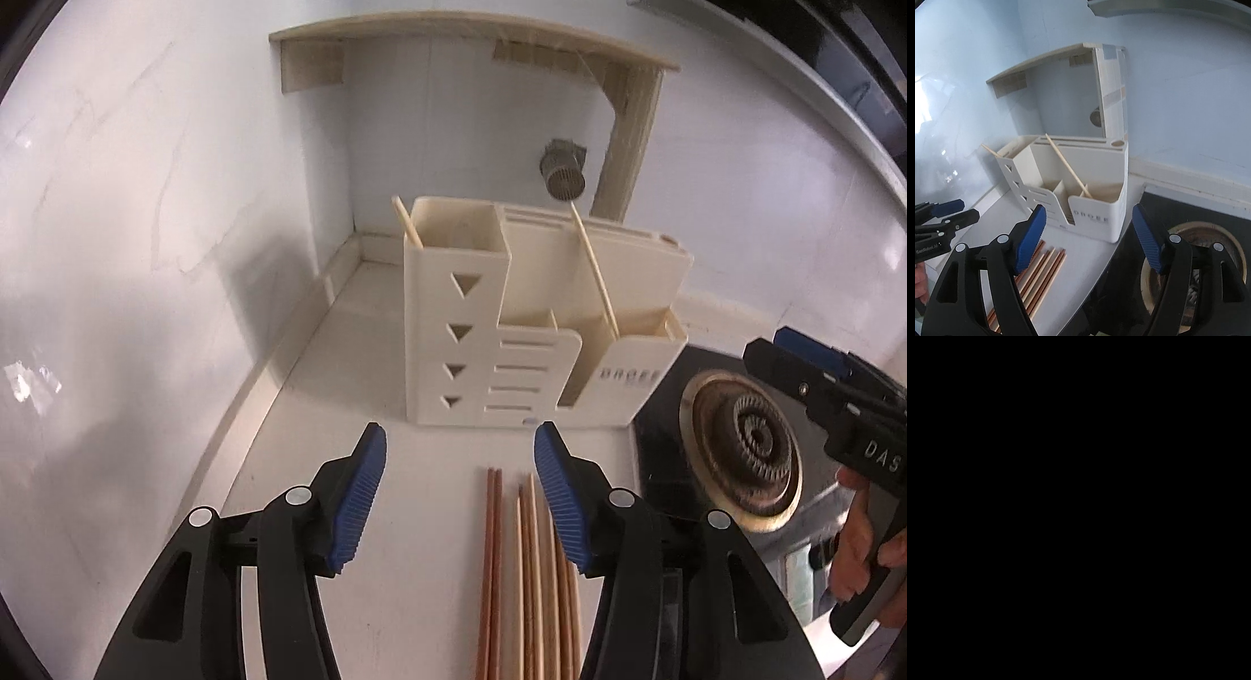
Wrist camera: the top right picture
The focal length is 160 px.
A string stretched from the cream utensil holder near (1097, 165) to pixel (1079, 255) would measure 16.6 centimetres.
A string stretched from pixel (1060, 302) to pixel (1112, 58) would measure 39.6 centimetres.
A string stretched from pixel (1109, 216) to pixel (1183, 257) would measure 16.0 centimetres.
A string stretched from pixel (1116, 149) to pixel (1005, 90) would measure 33.9 centimetres.
From the camera's viewpoint, the farther of pixel (1116, 149) and pixel (1079, 255) is pixel (1079, 255).
